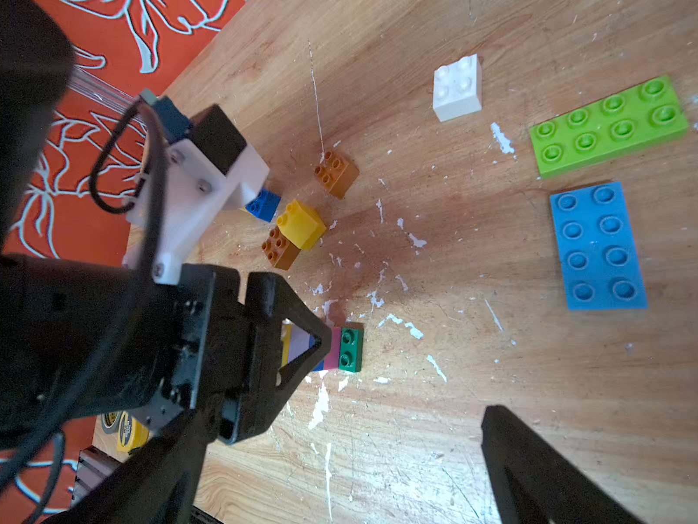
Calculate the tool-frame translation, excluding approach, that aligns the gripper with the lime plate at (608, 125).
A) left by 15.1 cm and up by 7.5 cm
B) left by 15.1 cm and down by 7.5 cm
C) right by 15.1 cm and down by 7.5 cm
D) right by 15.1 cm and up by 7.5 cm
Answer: D) right by 15.1 cm and up by 7.5 cm
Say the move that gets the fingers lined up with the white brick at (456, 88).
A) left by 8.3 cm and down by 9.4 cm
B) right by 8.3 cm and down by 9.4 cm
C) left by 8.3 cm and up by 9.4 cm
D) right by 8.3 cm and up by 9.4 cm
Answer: D) right by 8.3 cm and up by 9.4 cm
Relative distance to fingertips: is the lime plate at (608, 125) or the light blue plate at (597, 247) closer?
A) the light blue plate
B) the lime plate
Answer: A) the light blue plate
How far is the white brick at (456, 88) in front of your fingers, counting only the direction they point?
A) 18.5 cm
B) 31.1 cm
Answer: A) 18.5 cm
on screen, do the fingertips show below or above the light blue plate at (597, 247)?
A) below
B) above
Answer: A) below
